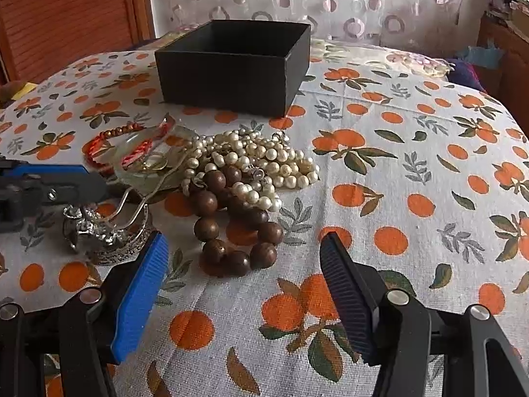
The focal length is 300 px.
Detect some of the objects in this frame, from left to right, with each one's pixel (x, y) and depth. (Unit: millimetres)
1. silver bracelet: [86, 231]; 158 mm
2. red bead bracelet: [93, 147]; 240 mm
3. black box: [259, 68]; 232 mm
4. pearl necklace: [266, 165]; 192 mm

